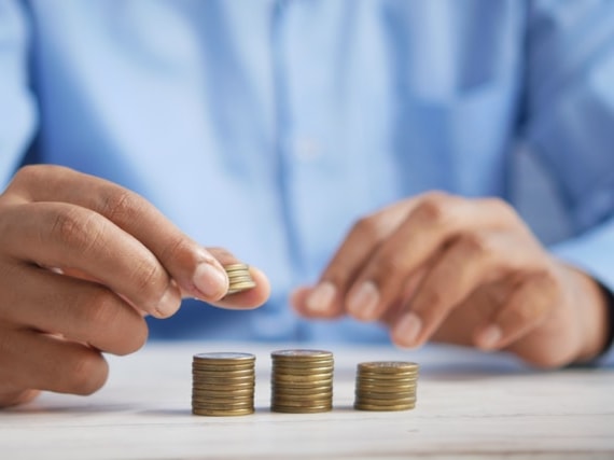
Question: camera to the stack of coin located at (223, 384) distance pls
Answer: 61.6 cm

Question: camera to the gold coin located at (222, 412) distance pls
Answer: 61.4 cm

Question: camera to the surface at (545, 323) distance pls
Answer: 81.5 cm

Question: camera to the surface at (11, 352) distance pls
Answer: 63.0 cm

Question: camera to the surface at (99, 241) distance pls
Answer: 60.9 cm

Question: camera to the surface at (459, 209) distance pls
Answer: 79.4 cm

